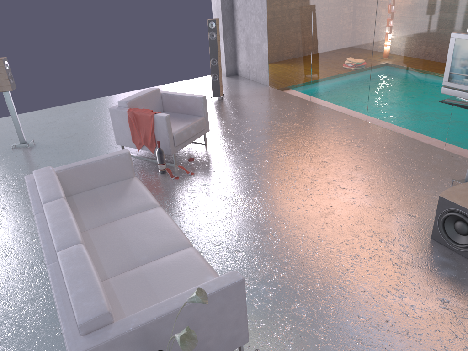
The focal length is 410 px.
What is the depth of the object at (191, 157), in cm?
540.2
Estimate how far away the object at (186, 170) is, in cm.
522.6
